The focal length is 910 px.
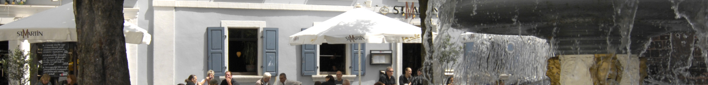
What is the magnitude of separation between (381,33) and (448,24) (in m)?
6.86

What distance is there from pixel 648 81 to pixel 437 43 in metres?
1.17

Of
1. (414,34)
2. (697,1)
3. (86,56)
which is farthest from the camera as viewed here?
(414,34)

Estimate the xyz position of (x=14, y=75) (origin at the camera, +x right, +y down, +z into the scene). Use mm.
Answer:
(-4941, 481, 13120)

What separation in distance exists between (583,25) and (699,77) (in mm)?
5885

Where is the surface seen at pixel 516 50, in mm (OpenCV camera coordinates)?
(1204, 60, 6800)

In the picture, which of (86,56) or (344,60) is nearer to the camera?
(86,56)

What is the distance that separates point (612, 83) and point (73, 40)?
7366 millimetres

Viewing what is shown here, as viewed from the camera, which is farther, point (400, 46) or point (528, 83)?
point (400, 46)

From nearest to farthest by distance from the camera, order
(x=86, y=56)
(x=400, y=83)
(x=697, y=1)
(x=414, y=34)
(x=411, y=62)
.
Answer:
(x=697, y=1) < (x=86, y=56) < (x=414, y=34) < (x=400, y=83) < (x=411, y=62)

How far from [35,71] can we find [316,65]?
4.93m

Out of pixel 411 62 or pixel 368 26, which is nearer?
pixel 368 26

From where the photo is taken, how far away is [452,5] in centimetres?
455

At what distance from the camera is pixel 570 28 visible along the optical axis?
4.39 m

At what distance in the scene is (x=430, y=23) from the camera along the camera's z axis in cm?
663

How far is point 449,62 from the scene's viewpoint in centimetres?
1623

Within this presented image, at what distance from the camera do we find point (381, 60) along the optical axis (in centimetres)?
1676

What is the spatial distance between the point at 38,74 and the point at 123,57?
351 inches

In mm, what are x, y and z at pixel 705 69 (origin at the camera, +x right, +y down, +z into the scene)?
(3604, 275, 9453)

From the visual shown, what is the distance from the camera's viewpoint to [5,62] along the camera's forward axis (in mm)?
13124

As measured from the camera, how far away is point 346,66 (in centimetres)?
1657

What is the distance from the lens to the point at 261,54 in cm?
1580

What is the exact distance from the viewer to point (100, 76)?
255 inches
